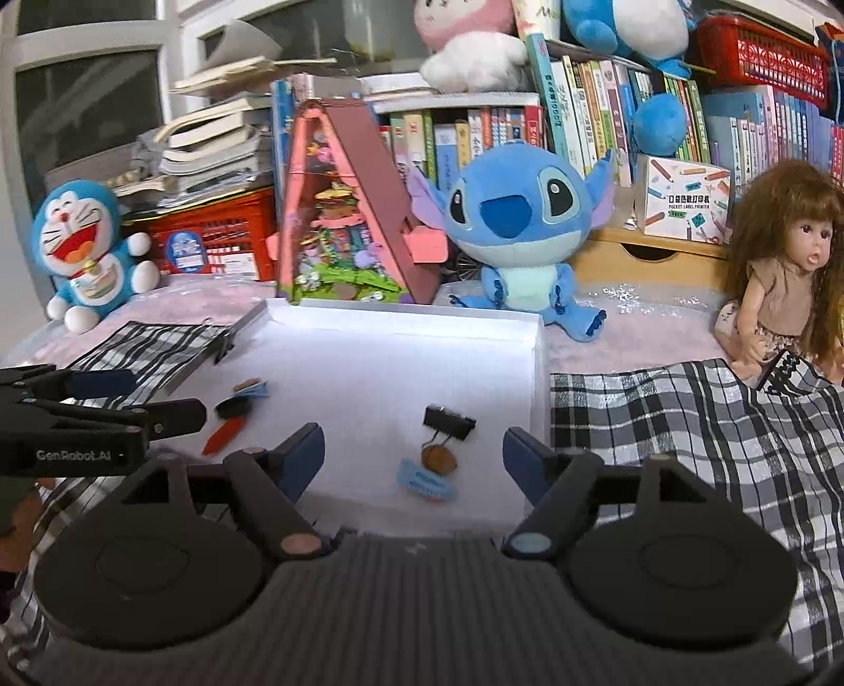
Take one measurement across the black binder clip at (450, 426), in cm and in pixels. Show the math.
Actual span: about 3.5 cm
Edges: (426, 426), (475, 426)
Span in pixels = 475 - 426 = 49 px
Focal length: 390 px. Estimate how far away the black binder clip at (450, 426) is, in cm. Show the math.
Distance from the camera = focal length * actual span / span in pixels = 390 * 3.5 / 49 = 27.9 cm
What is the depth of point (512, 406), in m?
0.29
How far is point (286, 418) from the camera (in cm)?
29.4
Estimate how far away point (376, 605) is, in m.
0.04
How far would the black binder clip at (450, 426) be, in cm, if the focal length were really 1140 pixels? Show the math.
Distance from the camera = focal length * actual span / span in pixels = 1140 * 3.5 / 49 = 81.4 cm
